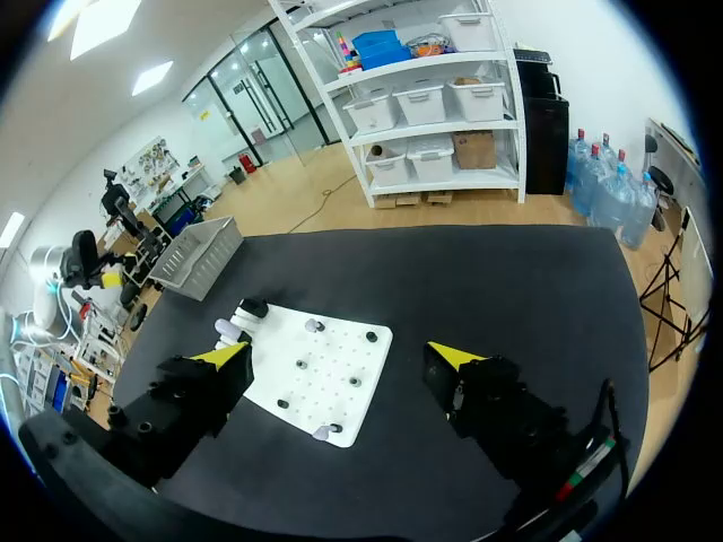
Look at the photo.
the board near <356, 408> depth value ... 23cm
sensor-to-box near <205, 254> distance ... 51cm
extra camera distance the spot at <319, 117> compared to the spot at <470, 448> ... 307cm
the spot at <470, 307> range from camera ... 27cm
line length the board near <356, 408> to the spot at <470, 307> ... 18cm
